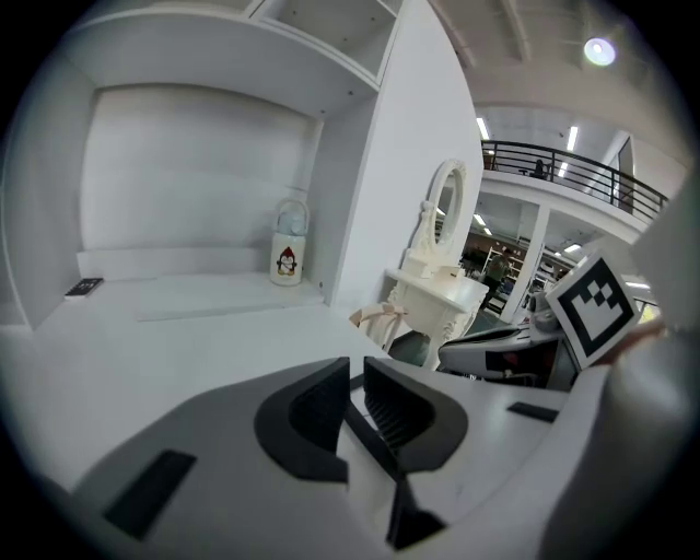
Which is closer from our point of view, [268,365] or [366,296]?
[268,365]

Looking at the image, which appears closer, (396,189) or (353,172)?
(353,172)

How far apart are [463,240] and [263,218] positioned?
1.78 m

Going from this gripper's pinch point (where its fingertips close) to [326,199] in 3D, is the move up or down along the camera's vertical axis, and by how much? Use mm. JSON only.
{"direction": "up", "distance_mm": 258}

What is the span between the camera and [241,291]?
0.33m

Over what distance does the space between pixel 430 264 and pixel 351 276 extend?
0.46 metres

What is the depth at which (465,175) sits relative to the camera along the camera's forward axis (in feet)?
3.15

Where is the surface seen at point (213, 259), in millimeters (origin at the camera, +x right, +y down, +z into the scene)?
(-374, -56, 364)

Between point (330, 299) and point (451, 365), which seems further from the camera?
point (330, 299)

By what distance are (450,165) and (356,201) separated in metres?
0.97

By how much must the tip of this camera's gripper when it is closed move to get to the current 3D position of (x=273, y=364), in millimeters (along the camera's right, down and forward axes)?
(-121, 67, 97)

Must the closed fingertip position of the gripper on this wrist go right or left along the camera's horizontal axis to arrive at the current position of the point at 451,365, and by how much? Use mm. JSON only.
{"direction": "right", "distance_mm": 95}

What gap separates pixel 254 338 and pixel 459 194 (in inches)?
59.52

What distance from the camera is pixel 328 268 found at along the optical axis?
389 millimetres

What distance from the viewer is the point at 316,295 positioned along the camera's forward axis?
40.2cm

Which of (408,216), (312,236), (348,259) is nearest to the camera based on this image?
(312,236)

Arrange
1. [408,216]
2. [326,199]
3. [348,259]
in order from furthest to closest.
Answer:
[408,216] > [348,259] > [326,199]

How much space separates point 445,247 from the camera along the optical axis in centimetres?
118.4

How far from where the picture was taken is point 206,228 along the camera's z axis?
33.9 cm

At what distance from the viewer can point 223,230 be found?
371 millimetres

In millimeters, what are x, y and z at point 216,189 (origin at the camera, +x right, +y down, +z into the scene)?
(-354, -235, 322)

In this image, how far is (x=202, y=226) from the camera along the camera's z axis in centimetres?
33.3

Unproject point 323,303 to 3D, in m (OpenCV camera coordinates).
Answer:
(-0.075, 0.057, 0.402)

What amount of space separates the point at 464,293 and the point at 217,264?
1085 millimetres

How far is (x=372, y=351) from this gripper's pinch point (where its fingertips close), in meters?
0.19

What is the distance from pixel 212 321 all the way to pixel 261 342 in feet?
0.35

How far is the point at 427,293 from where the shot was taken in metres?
0.74
